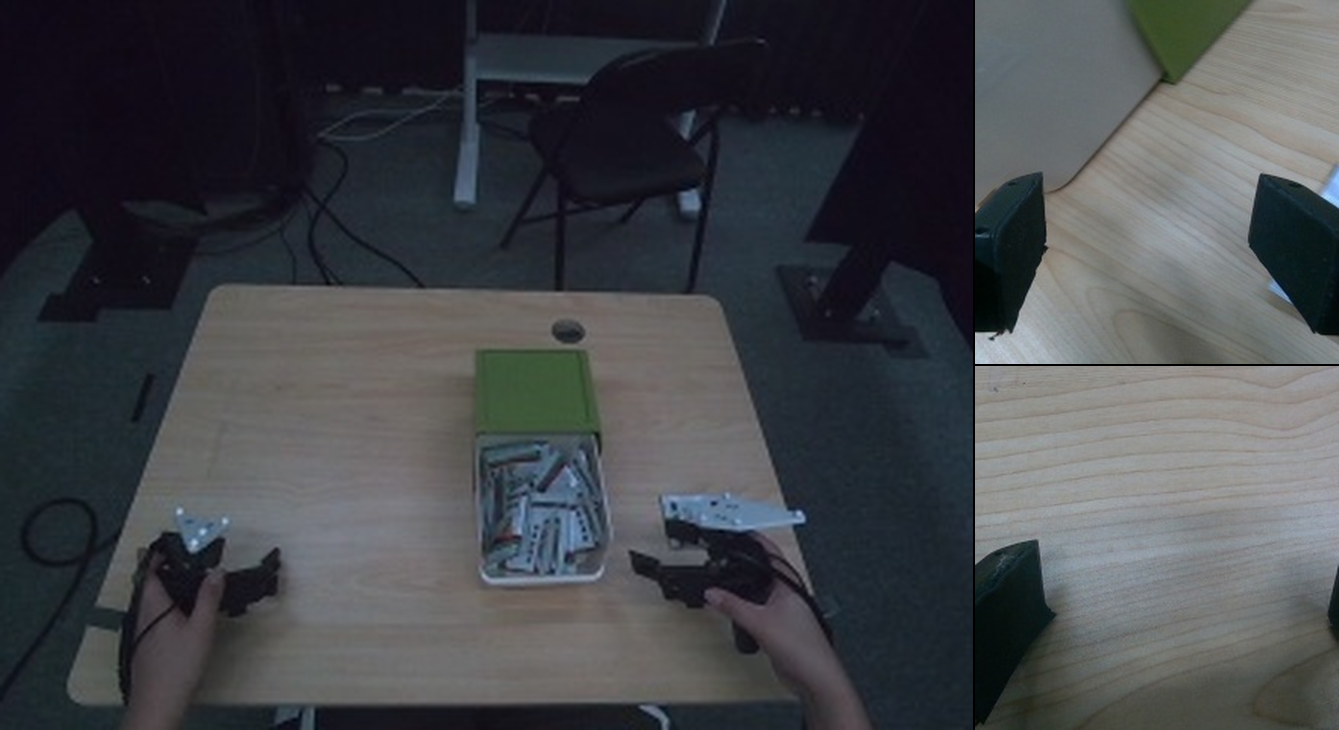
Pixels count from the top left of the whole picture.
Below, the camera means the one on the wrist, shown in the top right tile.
Work out how far the box at (1013, 82) is from the camera's viewpoint. Tell me briefly.
Approximately 11.0 cm.
Could you estimate how far the spot at (1275, 49) is from the camera? Tell me briefly.
Maybe 21.2 cm.
Which is nearest the camera out of the spot at (1124, 140) and the spot at (1050, 184)? Tell me briefly.
The spot at (1050, 184) is closer to the camera.
Figure out whether the spot at (1314, 278) or the spot at (1198, 35) is nearer the camera. Tell me briefly.
The spot at (1314, 278) is nearer.
Report the depth value at the spot at (1209, 137). Tell me briefly.
That's 17.8 cm.
Measure how far the spot at (1050, 184) and the box at (1013, 82) are from each other. Tell me briefly.
Roughly 5.6 cm.
